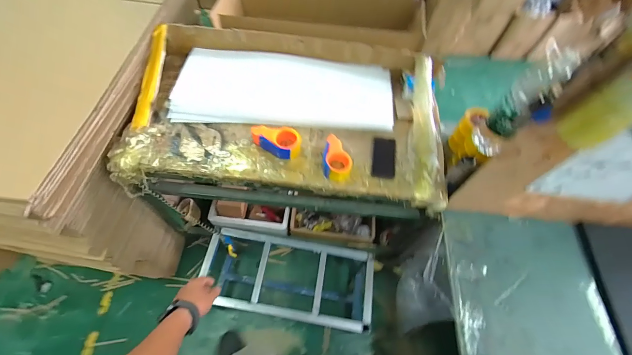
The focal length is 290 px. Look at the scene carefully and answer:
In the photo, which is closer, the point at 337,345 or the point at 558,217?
the point at 558,217

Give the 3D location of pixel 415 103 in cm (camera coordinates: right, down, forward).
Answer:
(36.0, -26.9, 106.1)

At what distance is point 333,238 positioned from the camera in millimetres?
1491

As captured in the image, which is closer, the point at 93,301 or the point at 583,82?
the point at 583,82

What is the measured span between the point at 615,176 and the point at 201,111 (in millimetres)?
1262

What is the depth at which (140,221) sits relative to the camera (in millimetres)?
1189

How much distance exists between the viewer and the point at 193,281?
680 millimetres

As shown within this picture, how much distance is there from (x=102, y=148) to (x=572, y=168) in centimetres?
134.2

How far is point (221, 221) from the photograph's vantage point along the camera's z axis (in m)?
1.45

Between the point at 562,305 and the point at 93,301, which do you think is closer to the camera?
the point at 562,305

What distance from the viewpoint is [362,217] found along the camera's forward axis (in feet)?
5.23

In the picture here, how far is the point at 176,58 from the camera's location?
1.13 meters

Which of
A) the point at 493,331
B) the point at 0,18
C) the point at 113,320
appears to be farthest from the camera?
the point at 113,320

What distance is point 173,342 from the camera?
511mm

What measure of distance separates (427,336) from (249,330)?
0.81 metres

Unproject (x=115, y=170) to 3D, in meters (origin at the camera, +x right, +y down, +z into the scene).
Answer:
(-0.597, -0.019, 0.875)

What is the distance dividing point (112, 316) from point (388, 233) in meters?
1.37

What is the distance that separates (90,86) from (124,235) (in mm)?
696

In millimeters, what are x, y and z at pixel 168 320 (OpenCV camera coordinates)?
(-270, 262, 536)

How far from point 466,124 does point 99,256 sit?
135.9 cm

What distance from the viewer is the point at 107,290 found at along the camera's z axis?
56.24 inches

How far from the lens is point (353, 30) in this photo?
119.7cm

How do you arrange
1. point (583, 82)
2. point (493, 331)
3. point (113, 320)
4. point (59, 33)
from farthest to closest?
1. point (113, 320)
2. point (59, 33)
3. point (493, 331)
4. point (583, 82)
